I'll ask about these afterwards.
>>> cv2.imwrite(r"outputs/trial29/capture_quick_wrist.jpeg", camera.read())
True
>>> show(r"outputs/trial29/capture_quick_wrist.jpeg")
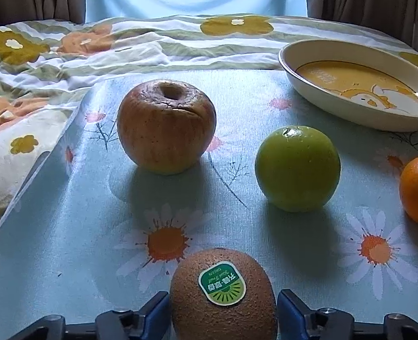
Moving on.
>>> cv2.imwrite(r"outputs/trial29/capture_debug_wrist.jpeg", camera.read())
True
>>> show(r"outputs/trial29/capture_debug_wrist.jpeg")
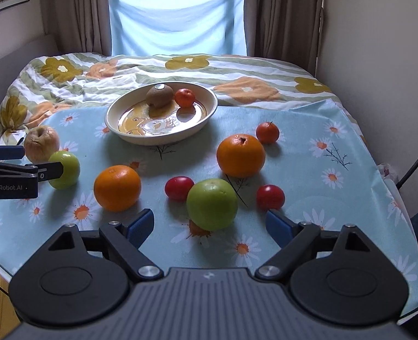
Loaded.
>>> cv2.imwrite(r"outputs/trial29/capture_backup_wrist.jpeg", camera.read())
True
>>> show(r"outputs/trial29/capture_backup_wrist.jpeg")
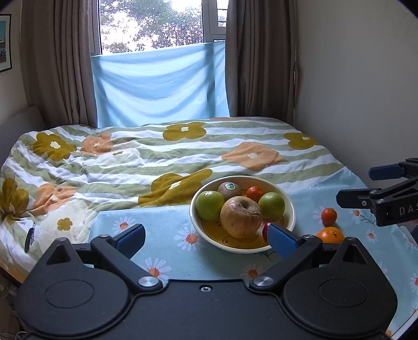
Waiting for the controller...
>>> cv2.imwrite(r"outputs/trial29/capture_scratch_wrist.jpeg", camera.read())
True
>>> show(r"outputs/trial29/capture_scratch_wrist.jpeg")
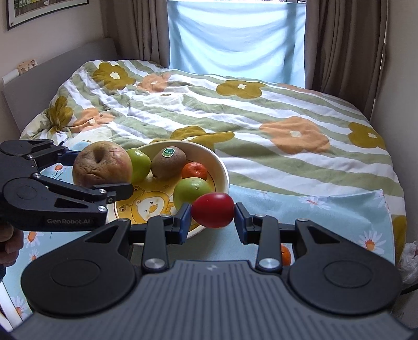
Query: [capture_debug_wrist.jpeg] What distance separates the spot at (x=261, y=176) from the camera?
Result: 267 mm
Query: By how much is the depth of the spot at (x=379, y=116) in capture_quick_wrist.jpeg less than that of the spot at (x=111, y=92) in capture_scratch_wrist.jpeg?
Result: 820 mm
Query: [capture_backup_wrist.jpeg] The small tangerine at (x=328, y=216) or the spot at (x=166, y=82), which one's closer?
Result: the small tangerine at (x=328, y=216)
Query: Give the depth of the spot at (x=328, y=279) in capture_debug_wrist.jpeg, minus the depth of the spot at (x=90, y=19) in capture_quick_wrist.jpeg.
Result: -1457 mm
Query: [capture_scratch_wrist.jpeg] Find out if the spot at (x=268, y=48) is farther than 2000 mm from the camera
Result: no
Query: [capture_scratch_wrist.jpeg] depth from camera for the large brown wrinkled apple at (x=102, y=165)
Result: 175 mm
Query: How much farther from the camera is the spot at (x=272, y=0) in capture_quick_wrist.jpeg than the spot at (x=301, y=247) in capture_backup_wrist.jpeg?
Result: 1381 mm
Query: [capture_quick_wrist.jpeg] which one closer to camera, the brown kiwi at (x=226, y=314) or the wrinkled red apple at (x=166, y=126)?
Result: the brown kiwi
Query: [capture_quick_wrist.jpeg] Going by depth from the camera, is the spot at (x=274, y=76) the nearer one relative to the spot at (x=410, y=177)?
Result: no
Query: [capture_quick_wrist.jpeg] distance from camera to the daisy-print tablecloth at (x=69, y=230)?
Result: 201 mm
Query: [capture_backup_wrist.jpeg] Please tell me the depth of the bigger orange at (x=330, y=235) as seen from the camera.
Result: 270 mm
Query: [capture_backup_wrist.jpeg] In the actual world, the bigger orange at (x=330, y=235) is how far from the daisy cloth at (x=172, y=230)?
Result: 287 mm
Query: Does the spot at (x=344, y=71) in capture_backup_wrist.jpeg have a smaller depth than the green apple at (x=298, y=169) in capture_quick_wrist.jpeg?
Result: no
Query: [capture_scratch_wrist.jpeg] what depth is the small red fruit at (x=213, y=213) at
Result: 132 mm
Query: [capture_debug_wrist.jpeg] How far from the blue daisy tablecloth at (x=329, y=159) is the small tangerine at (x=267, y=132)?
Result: 114 mm
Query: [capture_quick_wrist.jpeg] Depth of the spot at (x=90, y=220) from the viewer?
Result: 207 mm
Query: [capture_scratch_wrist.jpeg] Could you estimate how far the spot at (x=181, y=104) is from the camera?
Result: 947 mm
